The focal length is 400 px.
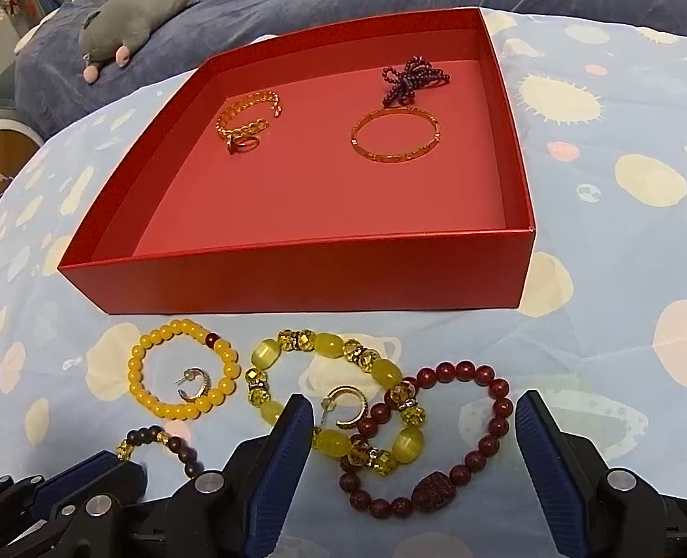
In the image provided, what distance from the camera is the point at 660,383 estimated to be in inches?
4.74

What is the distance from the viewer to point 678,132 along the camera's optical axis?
0.632 ft

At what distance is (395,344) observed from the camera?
16.7 centimetres

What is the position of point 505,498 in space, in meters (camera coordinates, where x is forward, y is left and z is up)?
(0.119, -0.055, -0.078)

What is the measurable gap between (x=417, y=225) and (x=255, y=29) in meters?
0.815

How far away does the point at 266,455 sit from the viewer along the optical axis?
0.090 meters

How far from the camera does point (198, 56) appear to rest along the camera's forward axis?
82.2 cm

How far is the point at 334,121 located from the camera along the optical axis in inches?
10.90

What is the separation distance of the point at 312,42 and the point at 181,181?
0.510 ft

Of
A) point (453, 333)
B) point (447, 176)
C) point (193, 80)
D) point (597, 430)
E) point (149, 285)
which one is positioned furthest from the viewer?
point (193, 80)

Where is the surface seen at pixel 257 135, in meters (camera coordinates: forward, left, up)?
(0.296, 0.069, 0.110)

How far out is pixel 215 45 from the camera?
0.803 meters

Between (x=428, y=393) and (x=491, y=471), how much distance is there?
0.130ft

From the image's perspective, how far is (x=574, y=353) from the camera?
0.140 meters

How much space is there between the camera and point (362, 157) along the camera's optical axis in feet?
0.800

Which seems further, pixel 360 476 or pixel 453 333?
pixel 453 333

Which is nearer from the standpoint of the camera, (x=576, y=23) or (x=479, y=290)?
(x=479, y=290)

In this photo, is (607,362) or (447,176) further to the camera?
(447,176)

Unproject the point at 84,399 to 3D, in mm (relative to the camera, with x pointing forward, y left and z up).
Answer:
(201, 160, -68)

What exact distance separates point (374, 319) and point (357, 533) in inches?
3.54

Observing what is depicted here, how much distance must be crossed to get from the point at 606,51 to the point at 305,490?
0.408 meters

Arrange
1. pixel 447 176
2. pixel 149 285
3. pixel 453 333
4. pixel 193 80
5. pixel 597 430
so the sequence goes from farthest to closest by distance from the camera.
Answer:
pixel 193 80, pixel 447 176, pixel 149 285, pixel 453 333, pixel 597 430

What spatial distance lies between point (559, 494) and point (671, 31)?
97.2 cm
